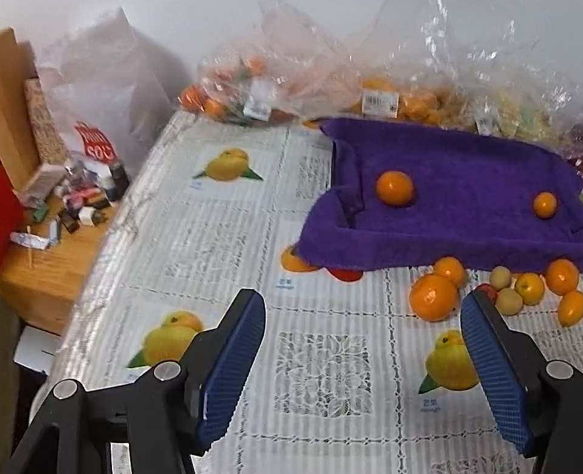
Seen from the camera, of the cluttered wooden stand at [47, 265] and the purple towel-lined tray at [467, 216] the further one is the cluttered wooden stand.
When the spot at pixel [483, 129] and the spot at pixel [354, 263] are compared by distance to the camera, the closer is the spot at pixel [354, 263].
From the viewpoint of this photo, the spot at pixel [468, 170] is 46.0 cm away.
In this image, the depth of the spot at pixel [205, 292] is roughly 34.4 cm.
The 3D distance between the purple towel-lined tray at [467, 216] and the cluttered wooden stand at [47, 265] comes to 66.0 cm.
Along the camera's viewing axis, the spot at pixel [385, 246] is 34.4 cm out.
